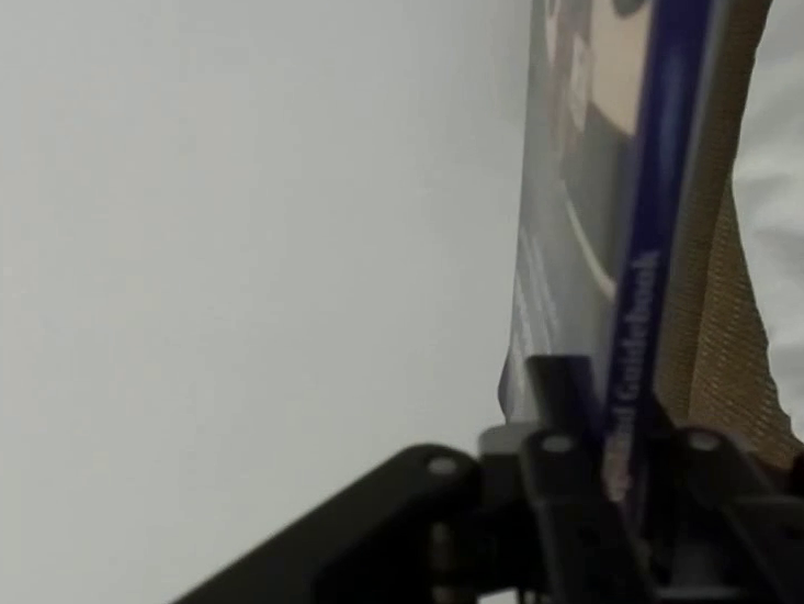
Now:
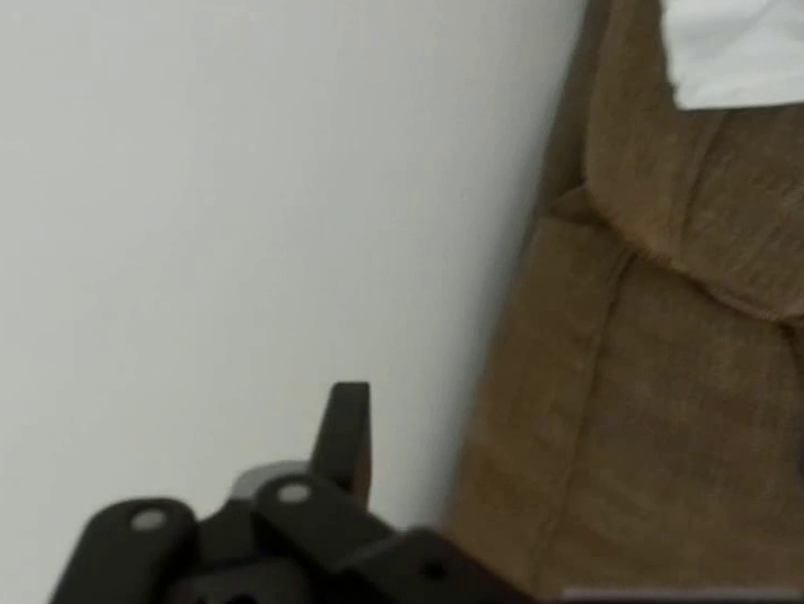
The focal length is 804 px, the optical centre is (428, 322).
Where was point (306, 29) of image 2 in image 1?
[356, 374]
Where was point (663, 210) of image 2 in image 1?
hidden
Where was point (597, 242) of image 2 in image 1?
hidden
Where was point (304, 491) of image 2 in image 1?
on the gripper
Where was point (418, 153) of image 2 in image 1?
hidden
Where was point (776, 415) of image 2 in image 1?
out of view
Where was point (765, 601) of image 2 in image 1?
on the gripper
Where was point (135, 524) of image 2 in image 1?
on the gripper
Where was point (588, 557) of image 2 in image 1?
out of view
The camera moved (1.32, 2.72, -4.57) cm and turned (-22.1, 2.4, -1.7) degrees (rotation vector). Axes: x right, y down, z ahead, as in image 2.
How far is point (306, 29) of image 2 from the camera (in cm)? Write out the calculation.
Match in image 1: (356, 374)
Lens distortion: small
Without the rotation = (356, 374) rotated by (22.1, -2.4, 1.7) degrees = (320, 51)
Shift in y = 51 - 29 = 22 px
Pixels from centre = 51 - 322 = -271 px
Depth = (focal length * move down - pixels from centre * move ahead) / shift = (804 * 2.72 - (-271) * (-4.57)) / 22 = (2186.88 - 1238.47) / 22 = 948.41 / 22 = 43.1 cm
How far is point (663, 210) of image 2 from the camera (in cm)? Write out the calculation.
Match in image 1: hidden, so can't triangulate
Depth ≈ 41.7 cm
